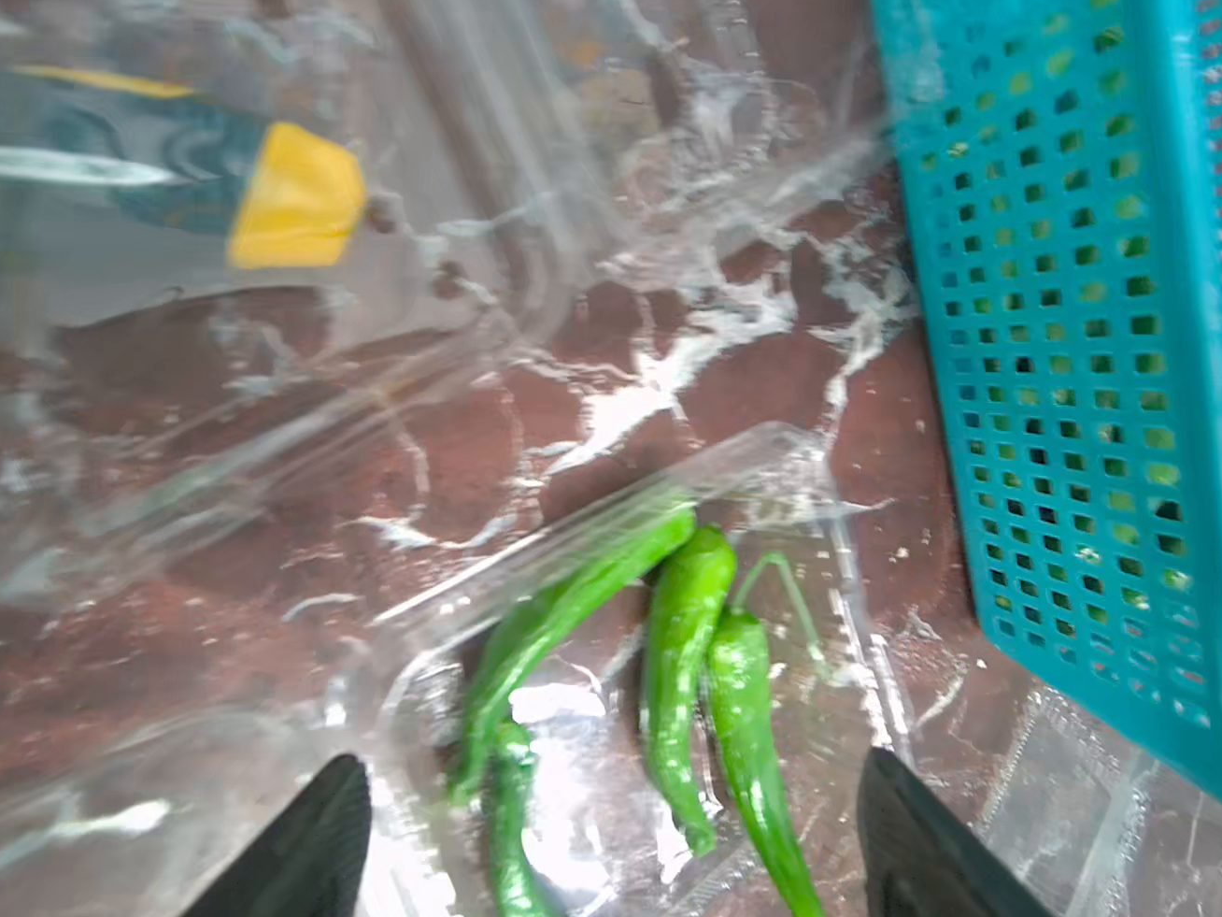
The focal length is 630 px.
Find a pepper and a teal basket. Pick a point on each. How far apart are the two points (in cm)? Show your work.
Pepper: pixel (739, 643), depth: about 20.2 cm
Teal basket: pixel (1175, 51), depth: about 16.1 cm
Offset across the image: about 18.7 cm
Depth offset = 20.2 - 16.1 = 4.1 cm
Straight-line distance = sqrt(offset across the image^2 + depth offset^2) = sqrt(18.7^2 + 4.1^2) = 19.1 cm
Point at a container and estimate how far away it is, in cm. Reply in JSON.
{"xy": [671, 911], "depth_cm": 21.3}
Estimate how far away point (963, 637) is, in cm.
28.2
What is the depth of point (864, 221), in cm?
25.1
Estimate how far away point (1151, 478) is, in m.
0.195
